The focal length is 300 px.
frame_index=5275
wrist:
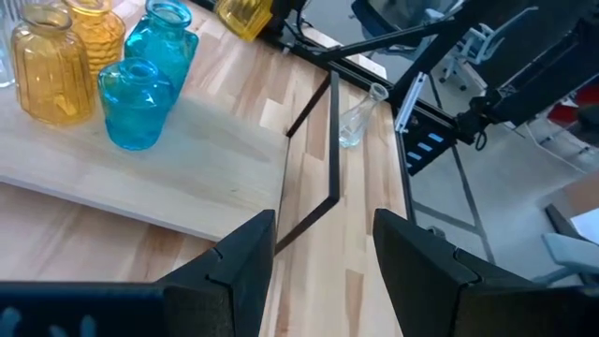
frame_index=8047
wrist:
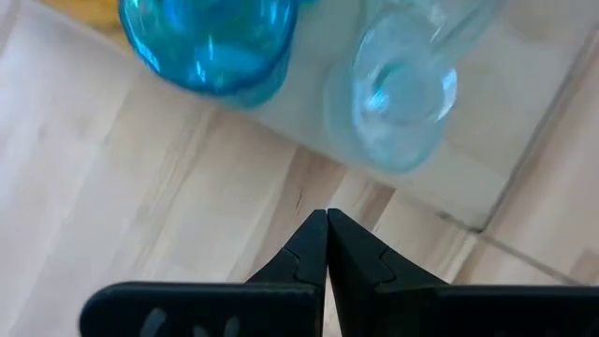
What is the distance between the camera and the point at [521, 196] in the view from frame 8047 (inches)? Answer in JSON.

{"value_in": 10.3}

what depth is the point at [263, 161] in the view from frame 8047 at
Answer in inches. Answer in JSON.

{"value_in": 9.5}

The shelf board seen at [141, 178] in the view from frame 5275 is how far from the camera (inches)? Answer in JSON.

{"value_in": 13.2}

